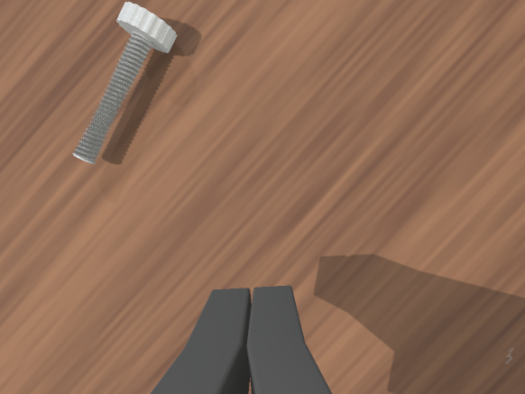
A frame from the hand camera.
To line up with the bolt at (127, 67), the gripper must shift left.
The approach depth from the fingertips to the bolt at (127, 67) is about 2.4 inches.
The up/down offset of the bolt at (127, 67) from the tool axis, in the gripper's frame, is 2.4 inches up.
The arm brings its fingertips to the spot at (310, 166) by translating the gripper 0.7 inches to the right, 1.0 inches up and 2.2 inches forward.
Lining my fingers up with the spot at (231, 261) takes a sideways move of 0.5 inches to the left.
Seen from the camera, the spot at (231, 261) lies at a depth of 5.8 inches.
